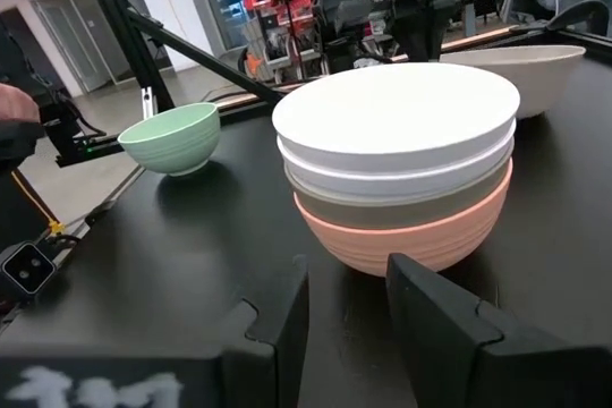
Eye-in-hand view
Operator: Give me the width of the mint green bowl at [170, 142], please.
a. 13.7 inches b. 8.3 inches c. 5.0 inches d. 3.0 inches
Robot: c
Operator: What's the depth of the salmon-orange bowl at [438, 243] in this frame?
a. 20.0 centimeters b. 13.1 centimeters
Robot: a
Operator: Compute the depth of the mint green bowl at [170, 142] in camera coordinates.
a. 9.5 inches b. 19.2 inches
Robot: b
